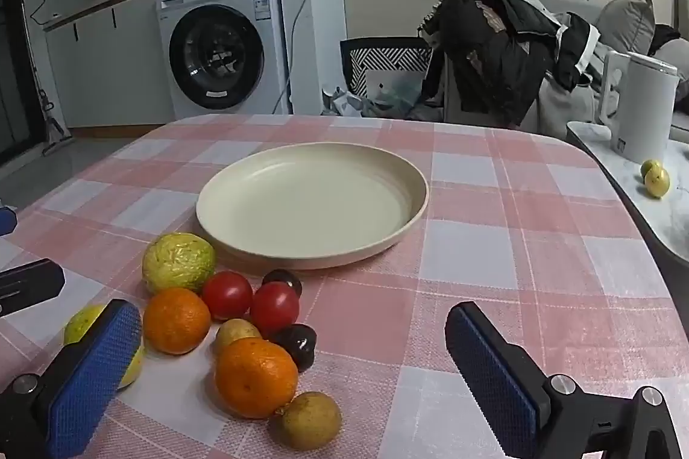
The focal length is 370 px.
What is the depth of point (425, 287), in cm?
23.4
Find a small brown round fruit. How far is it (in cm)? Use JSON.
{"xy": [311, 421], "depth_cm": 14.3}
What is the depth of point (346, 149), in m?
0.388
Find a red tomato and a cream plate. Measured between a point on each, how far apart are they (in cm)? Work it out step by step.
Red tomato: pixel (227, 293), depth ≈ 21.4 cm
Cream plate: pixel (301, 206), depth ≈ 33.4 cm
Difference across the image ≈ 6.9 cm
Depth difference = 33.4 − 21.4 = 12.0 cm
Total distance = √(difference across the image² + depth difference²) = √(6.9² + 12.0²) = 13.8 cm
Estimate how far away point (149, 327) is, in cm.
19.4
